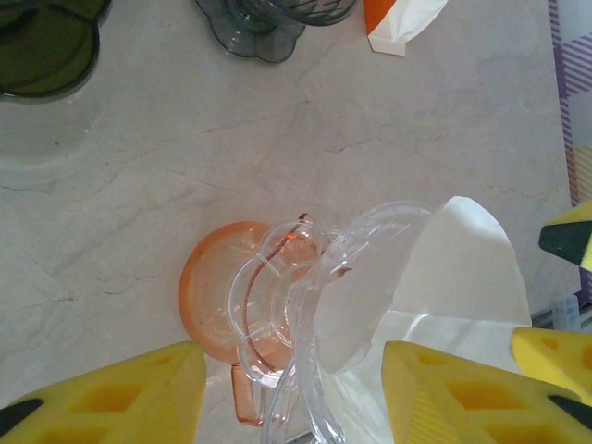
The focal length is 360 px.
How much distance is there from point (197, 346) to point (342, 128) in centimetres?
28.9

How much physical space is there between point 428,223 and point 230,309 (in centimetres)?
17.9

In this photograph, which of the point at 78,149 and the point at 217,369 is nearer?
the point at 78,149

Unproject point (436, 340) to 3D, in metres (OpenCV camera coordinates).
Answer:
(0.052, 0.042, 0.130)

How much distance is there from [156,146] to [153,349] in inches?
5.53

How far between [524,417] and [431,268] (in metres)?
0.074

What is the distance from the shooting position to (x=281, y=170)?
305mm

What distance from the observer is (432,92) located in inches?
16.06

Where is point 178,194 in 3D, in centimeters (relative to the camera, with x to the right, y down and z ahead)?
(-8.1, -2.0, 26.1)

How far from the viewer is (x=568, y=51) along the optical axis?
59.9cm

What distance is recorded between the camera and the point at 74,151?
0.753 feet

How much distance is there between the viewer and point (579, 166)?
1.983 feet

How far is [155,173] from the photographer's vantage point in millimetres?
254

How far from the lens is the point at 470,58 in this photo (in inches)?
17.65

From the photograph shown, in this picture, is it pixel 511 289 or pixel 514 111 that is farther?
pixel 514 111

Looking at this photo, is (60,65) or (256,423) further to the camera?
(256,423)

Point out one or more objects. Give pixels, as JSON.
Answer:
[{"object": "dripper", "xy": [370, 222]}]

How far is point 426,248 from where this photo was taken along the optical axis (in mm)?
128
